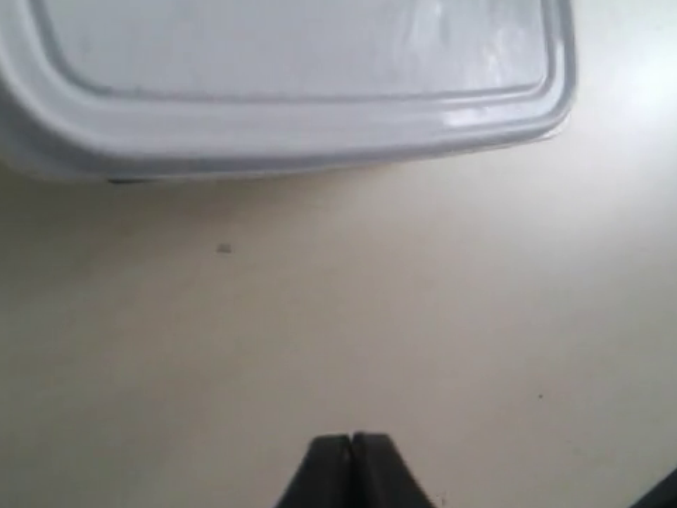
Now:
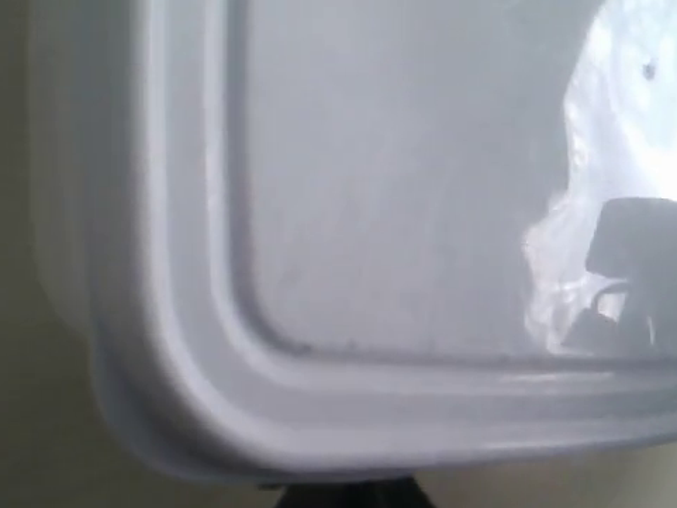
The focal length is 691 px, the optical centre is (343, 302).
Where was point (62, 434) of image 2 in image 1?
[0, 192]
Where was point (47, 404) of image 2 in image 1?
out of view
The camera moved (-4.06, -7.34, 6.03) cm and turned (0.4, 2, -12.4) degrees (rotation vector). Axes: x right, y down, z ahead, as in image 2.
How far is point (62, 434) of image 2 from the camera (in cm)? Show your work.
Match in image 1: (0, 192)
Lens distortion: small
Corrected for the turn = (0, 192) rotated by (-0.4, -2, 12.4) degrees = (2, 120)
Parallax in y = 120 - 434 = -314 px
Pixels from centre = 120 - 302 = -182 px
Depth = (focal length · move down - pixels from centre · move ahead) / parallax = (691 · (-7.34) - (-182) · 6.03) / (-314) = (-5071.94 - (-1097.46)) / (-314) = -3974.48 / (-314) = 12.7 cm
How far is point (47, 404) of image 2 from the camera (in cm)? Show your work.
Match in image 1: out of view, so can't triangulate
Depth by eye ≈ 12.6 cm
